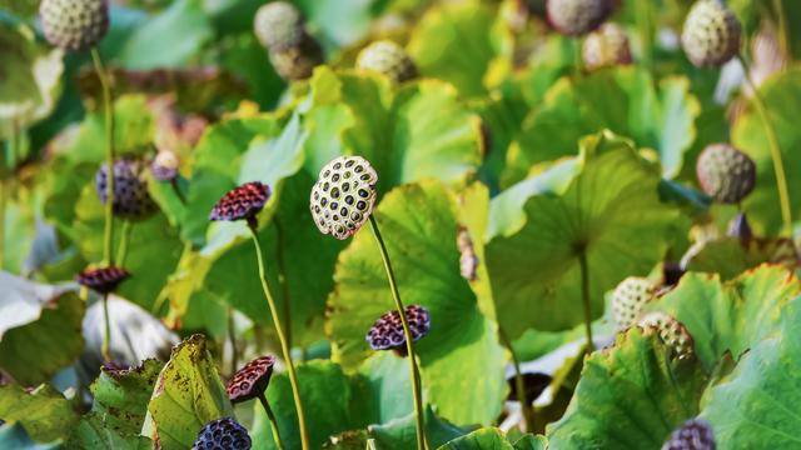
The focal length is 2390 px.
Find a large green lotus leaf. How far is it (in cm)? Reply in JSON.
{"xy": [429, 286], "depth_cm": 343.6}
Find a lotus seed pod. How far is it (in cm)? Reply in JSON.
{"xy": [343, 196], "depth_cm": 271.4}
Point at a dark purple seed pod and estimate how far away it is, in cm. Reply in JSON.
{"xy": [394, 329], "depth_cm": 289.3}
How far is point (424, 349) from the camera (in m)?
3.444
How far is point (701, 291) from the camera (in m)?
3.068
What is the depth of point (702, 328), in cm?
305.2
